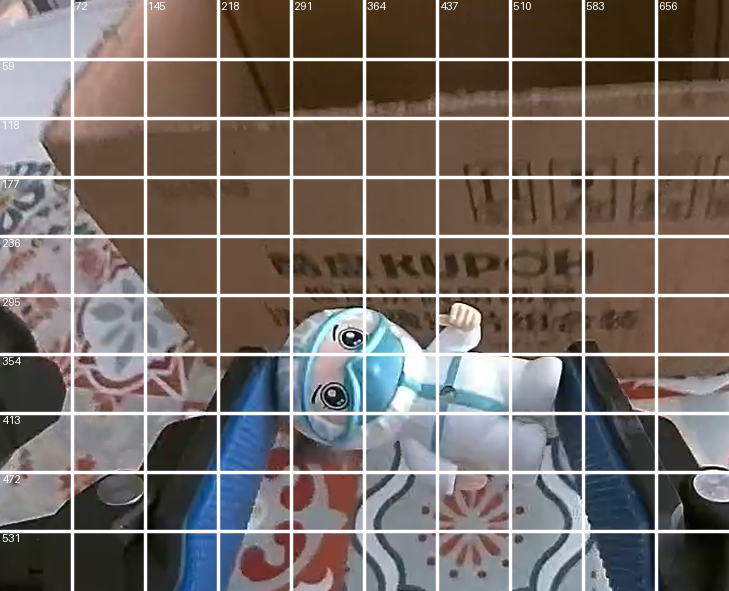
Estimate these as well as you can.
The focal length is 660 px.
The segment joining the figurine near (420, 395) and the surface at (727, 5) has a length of 0.20 meters.
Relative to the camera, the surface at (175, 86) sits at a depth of 0.27 meters.
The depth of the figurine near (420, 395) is 0.11 meters.
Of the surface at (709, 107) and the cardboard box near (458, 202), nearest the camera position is the surface at (709, 107).
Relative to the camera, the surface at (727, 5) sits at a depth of 0.21 meters.
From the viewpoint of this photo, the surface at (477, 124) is 0.15 meters away.
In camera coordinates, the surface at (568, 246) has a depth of 0.18 meters.
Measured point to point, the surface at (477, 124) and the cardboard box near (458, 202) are 0.03 meters apart.
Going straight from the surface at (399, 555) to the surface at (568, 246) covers 0.13 meters.
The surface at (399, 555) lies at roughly 0.24 meters from the camera.
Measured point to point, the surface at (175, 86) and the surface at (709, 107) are 0.22 meters apart.
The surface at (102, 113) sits 0.22 meters from the camera.
